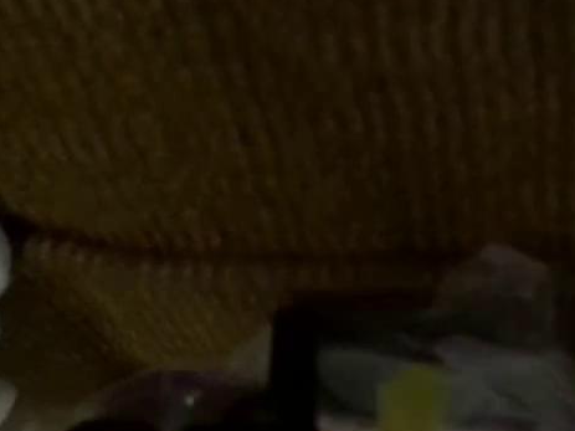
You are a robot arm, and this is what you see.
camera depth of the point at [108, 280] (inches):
7
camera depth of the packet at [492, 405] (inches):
7
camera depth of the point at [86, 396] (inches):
9
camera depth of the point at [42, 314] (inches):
7
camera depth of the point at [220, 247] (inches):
6
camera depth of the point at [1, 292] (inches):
7
